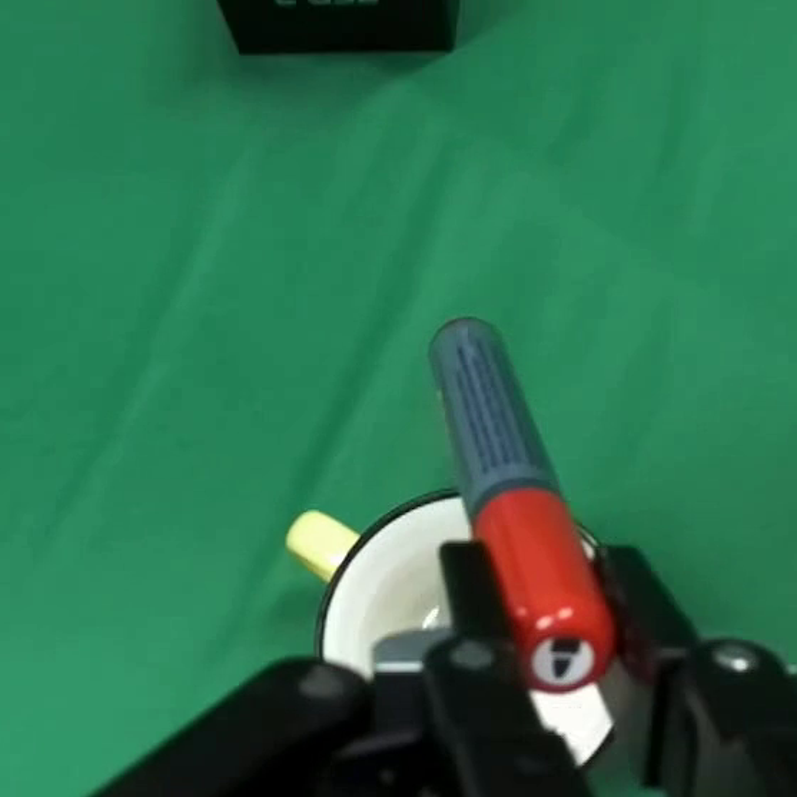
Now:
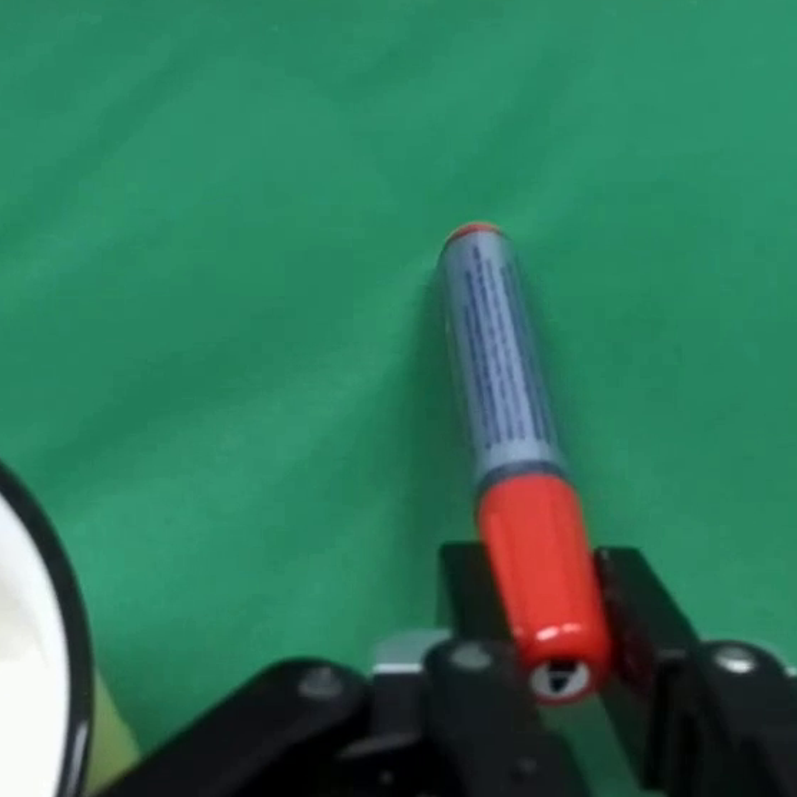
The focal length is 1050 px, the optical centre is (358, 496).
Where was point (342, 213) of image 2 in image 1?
[579, 247]
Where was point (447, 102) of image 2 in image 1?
[621, 145]
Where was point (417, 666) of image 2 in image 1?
on the gripper
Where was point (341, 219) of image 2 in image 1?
[579, 251]
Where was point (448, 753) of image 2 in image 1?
on the gripper
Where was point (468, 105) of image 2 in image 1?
[635, 143]
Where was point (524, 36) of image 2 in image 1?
[658, 77]
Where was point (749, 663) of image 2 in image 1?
on the gripper
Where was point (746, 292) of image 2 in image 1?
out of view
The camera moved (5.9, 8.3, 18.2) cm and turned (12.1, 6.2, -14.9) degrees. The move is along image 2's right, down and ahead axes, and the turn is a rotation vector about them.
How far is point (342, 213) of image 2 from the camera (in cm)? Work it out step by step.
Same point in image 1: (579, 247)
Lens distortion: small
With the camera's turn undone = (579, 247) rotated by (-12.1, -6.2, 14.9) degrees = (486, 521)
Parallax in y = 521 - 213 = 308 px
Pixels from centre = 521 - 496 = 25 px
Depth = (focal length × move down - pixels from centre × move ahead) / parallax = (1050 × 8.3 - 25 × 18.2) / 308 = (8715 - 455) / 308 = 8260 / 308 = 26.8 cm
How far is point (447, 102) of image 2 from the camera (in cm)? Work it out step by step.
Same point in image 1: (621, 145)
Lens distortion: small
With the camera's turn undone = (621, 145) rotated by (-12.1, -6.2, 14.9) degrees = (544, 441)
Parallax in y = 441 - 102 = 339 px
Pixels from centre = 441 - 496 = -55 px
Depth = (focal length × move down - pixels from centre × move ahead) / parallax = (1050 × 8.3 - (-55) × 18.2) / 339 = (8715 - (-1001)) / 339 = 9716 / 339 = 28.7 cm
